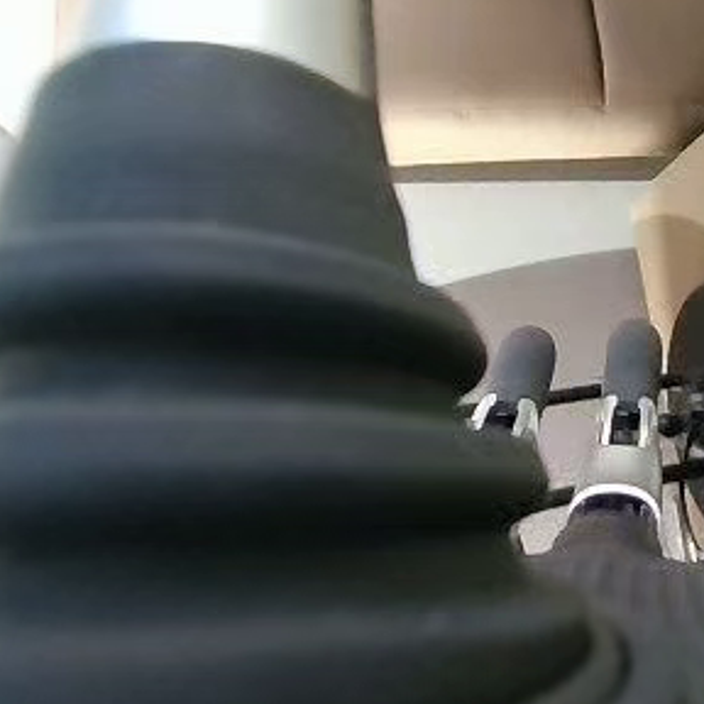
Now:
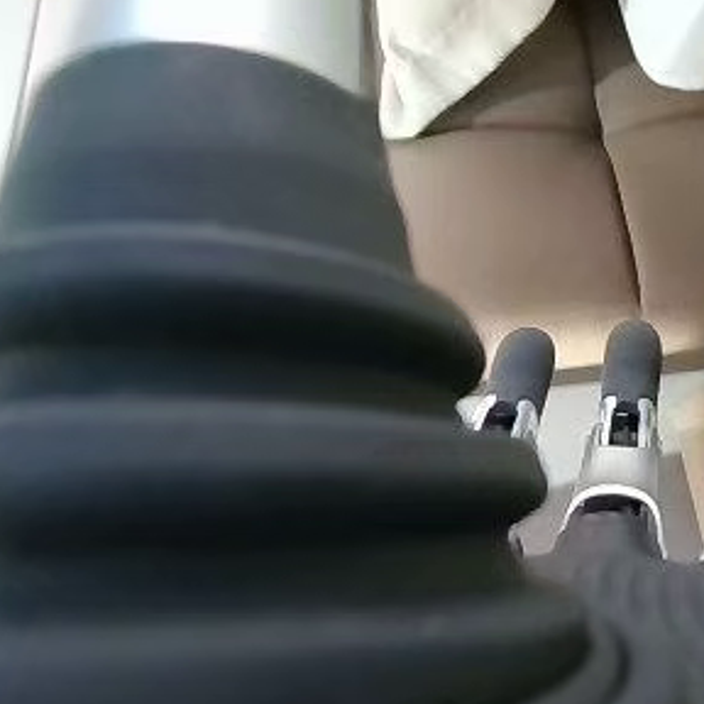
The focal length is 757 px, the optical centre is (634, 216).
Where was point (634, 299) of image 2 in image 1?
[598, 97]
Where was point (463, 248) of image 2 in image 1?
[434, 30]
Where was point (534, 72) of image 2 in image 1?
out of view
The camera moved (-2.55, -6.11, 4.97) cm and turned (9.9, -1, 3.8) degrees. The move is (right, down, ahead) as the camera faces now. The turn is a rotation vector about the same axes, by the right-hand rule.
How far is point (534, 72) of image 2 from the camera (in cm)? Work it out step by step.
Match in image 1: out of view, so can't triangulate
Estimated depth ≈ 74.3 cm
